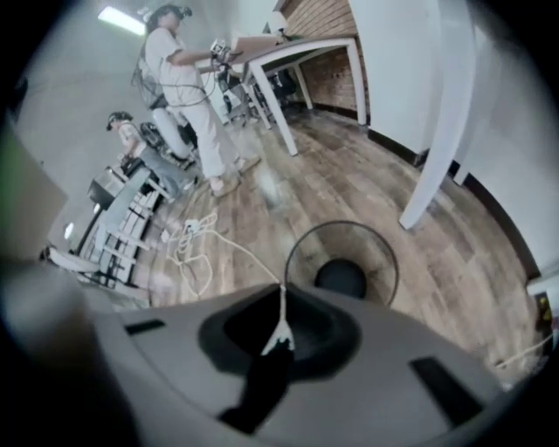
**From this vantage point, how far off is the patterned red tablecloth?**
This photo doesn't show any patterned red tablecloth.

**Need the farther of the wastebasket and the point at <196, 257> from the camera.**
The point at <196, 257>

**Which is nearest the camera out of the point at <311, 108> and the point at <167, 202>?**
The point at <311, 108>

